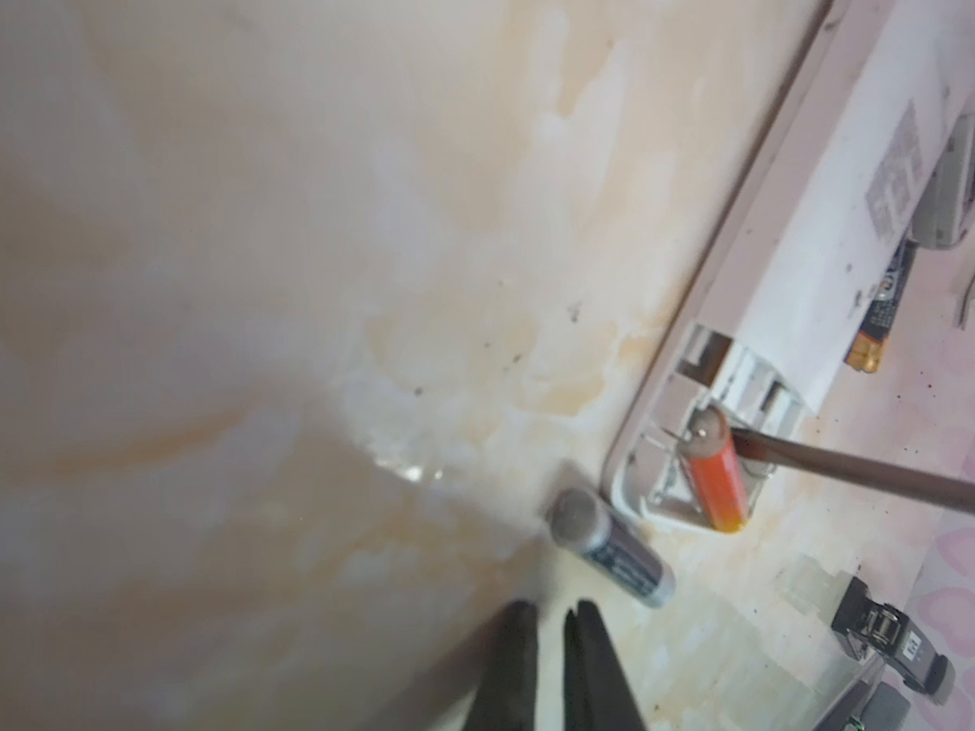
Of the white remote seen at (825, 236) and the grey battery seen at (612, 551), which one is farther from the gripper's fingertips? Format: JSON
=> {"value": "white remote"}
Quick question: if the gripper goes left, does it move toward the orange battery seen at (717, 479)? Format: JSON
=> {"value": false}
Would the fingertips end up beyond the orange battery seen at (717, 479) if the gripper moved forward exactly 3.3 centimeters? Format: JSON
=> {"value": true}
